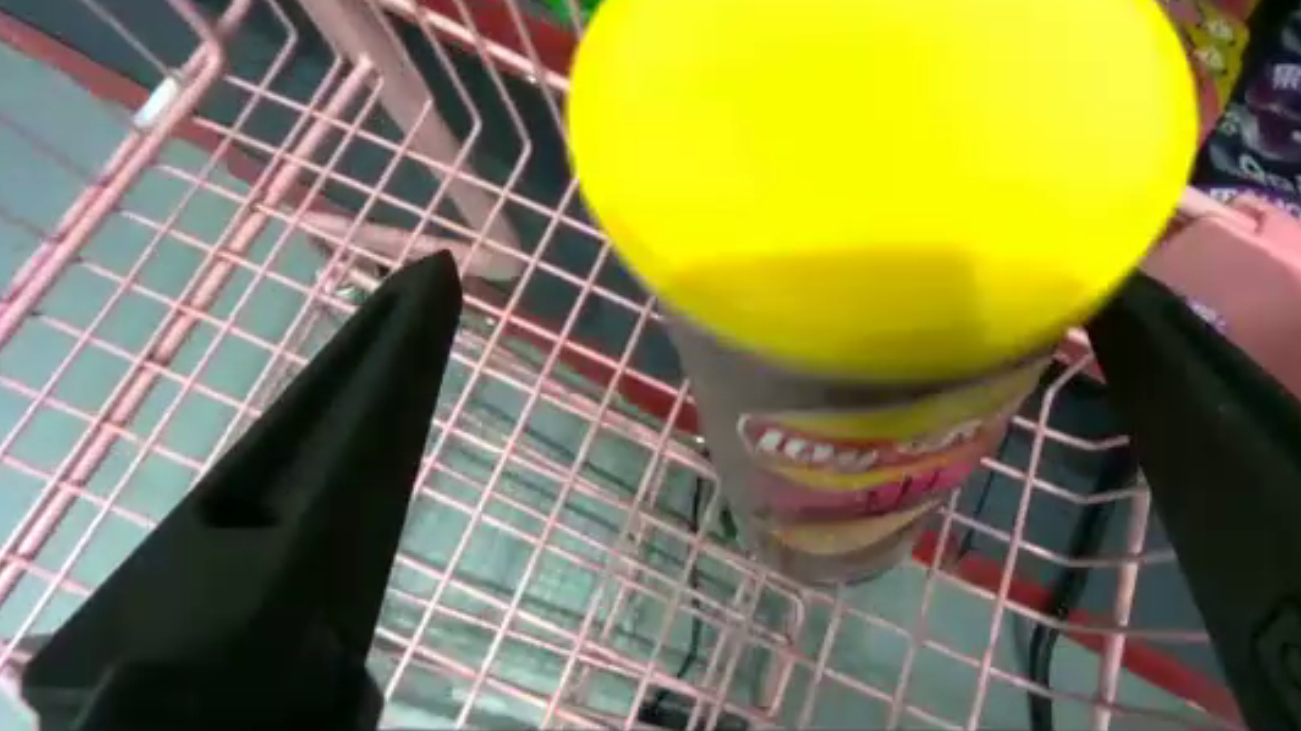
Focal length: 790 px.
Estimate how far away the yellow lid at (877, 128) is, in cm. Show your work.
Actual size ≈ 7.1 cm
Opposite edges: (568, 128), (1197, 128)
Size in the image = 1197 − 568 = 629 px
Depth = focal length × actual size / size in the image = 790 × 7.1 / 629 = 8.9 cm
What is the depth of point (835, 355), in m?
0.080
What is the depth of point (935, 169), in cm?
8.4
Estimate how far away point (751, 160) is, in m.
0.086
